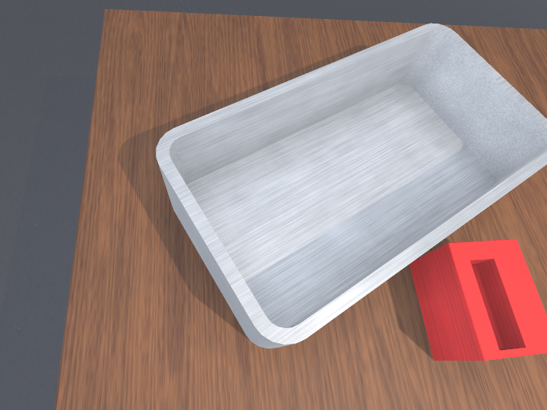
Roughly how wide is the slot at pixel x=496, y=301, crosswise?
2 centimetres
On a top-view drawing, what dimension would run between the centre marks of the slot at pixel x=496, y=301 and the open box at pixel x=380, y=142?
14 centimetres
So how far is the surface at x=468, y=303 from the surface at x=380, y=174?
15 centimetres
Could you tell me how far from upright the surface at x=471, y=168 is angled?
90 deg
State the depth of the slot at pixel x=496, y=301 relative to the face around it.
2 centimetres
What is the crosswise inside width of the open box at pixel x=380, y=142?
15 centimetres
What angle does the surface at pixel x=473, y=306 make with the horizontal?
1 deg
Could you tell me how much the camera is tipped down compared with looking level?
65 deg
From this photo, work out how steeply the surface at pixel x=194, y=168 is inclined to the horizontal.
90 deg
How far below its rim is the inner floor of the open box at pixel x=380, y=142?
7 centimetres
